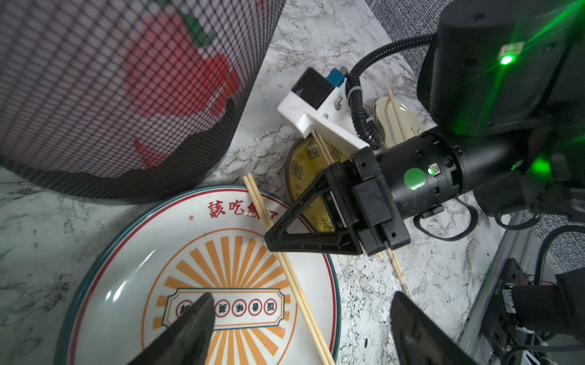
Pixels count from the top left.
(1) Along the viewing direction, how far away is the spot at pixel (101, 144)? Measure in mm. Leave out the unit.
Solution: 110
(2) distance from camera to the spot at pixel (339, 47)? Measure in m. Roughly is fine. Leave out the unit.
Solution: 0.42
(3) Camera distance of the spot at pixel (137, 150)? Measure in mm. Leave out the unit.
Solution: 125
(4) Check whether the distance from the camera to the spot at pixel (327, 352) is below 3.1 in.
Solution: No
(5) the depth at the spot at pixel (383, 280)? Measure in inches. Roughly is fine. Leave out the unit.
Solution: 10
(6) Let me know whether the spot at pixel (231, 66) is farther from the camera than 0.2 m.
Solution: No
